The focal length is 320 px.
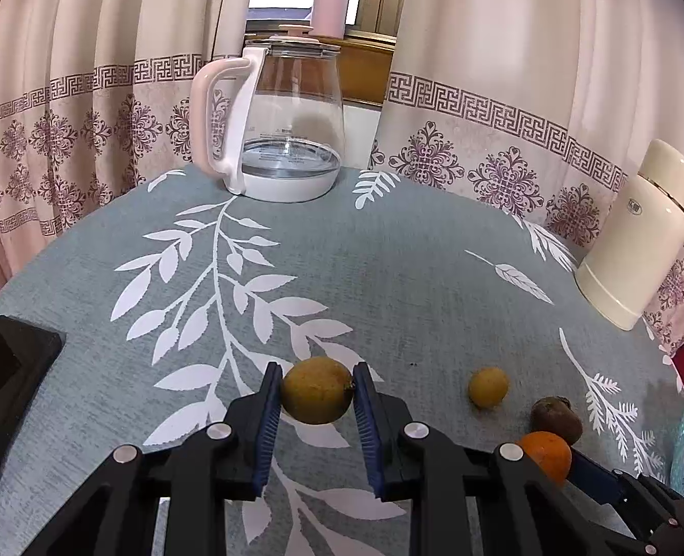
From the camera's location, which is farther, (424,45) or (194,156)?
(424,45)

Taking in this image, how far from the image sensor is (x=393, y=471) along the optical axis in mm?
66

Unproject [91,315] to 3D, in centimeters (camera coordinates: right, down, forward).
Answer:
(-16.6, 2.3, 16.0)

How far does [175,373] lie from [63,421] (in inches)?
2.94

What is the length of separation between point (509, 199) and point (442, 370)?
1.434 ft

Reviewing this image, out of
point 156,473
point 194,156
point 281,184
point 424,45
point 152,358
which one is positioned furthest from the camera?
point 424,45

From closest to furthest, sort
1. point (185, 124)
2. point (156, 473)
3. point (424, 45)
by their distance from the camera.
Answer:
point (156, 473)
point (424, 45)
point (185, 124)

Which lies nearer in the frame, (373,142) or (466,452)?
(466,452)

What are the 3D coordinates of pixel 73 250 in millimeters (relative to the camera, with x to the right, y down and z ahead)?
(-232, -28, 199)

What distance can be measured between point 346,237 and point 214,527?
27.3 cm

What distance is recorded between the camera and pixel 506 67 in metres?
0.378

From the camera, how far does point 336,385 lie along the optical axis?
10.7cm

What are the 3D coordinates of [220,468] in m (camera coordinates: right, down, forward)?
(-0.029, 0.047, 0.063)

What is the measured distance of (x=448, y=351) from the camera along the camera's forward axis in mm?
207

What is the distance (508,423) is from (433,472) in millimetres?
143

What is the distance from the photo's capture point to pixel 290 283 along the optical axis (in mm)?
231

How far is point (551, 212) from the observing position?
49.7cm

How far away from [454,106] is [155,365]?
53.1 cm

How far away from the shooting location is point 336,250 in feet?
0.915

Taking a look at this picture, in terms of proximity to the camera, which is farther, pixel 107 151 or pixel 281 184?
pixel 107 151

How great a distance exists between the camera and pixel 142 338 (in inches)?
6.32

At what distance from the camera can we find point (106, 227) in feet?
0.764

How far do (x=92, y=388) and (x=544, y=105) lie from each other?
0.649 m
